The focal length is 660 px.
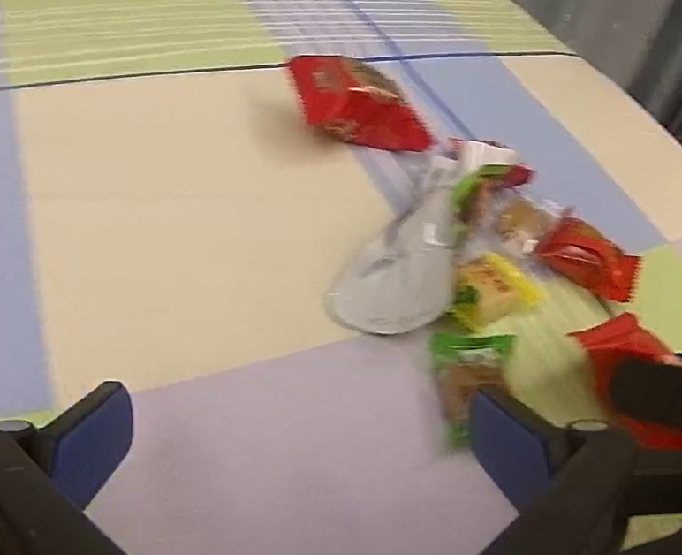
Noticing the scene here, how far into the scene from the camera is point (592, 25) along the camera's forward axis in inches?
42.73

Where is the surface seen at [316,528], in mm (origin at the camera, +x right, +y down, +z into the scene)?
(-6, 72, 178)

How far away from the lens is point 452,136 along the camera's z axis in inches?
13.23

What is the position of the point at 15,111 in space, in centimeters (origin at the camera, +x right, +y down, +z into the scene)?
(-14.7, -7.3, 26.5)

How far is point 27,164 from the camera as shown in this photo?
9.67 inches

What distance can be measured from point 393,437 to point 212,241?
99 mm

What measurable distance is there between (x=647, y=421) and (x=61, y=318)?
0.619 feet

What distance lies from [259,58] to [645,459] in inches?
11.95

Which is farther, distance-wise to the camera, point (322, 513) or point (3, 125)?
point (3, 125)

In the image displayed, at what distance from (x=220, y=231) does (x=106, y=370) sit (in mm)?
76

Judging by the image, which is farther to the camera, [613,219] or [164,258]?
[613,219]

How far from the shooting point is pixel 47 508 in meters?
0.072

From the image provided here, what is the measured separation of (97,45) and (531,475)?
30.4 cm

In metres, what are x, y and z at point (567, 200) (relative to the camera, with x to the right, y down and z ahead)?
(0.116, -0.038, 0.322)

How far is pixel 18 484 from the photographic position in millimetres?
77

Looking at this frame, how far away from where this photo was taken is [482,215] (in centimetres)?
27.9

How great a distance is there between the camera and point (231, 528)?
0.172 m

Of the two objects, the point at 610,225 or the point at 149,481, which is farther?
the point at 610,225

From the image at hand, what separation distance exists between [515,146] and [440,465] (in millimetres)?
203

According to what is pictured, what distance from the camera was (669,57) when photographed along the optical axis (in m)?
1.232

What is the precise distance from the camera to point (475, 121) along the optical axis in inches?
13.80

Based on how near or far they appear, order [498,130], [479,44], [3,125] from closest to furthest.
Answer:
[3,125]
[498,130]
[479,44]

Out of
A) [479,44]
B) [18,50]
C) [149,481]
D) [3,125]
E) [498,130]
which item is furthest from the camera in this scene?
[479,44]
